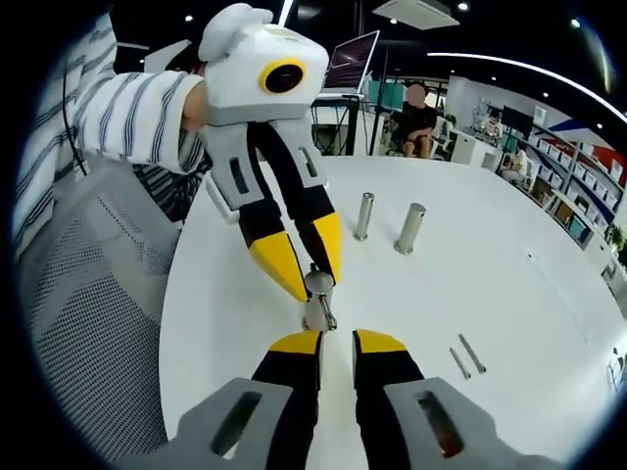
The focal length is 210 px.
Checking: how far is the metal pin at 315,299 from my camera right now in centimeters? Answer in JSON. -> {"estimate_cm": 13.3}
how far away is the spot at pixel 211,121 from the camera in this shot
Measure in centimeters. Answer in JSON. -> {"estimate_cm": 10.0}
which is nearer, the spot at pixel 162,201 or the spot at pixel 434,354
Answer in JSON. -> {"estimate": "spot at pixel 434,354"}
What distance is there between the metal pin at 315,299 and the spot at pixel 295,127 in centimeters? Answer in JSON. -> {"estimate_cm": 12.5}
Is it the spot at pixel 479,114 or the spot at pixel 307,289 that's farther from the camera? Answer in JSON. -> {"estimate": "spot at pixel 479,114"}
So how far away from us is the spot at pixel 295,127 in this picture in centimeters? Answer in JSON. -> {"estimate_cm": 13.9}
